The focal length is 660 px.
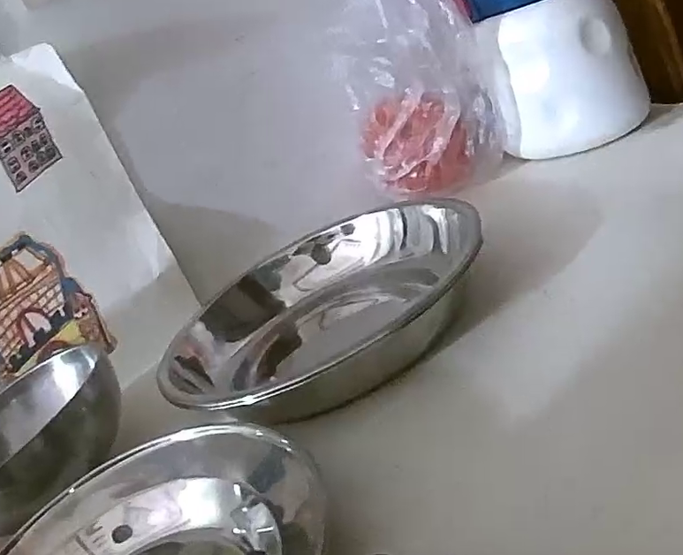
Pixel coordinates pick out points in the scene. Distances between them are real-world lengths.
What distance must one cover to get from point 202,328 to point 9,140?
17.8cm

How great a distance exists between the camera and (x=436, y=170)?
41.6 centimetres

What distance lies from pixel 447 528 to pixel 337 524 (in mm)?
39

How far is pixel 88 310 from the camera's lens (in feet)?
1.30

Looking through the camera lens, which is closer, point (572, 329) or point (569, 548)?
point (569, 548)

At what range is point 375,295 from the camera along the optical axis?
12.47 inches

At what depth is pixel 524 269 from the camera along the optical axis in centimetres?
29.3

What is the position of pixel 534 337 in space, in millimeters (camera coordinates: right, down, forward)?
(73, 21, 243)

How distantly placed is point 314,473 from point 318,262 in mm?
182

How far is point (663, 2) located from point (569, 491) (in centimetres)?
38.8

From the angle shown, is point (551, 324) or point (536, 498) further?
point (551, 324)

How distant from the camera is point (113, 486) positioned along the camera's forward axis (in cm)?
21.4

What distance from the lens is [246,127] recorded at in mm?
435

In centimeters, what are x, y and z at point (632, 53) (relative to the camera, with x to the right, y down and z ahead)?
(18.8, -15.5, 38.5)

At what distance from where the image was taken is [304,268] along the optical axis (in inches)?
14.09

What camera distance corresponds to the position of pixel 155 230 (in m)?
0.41

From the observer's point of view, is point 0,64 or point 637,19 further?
point 637,19
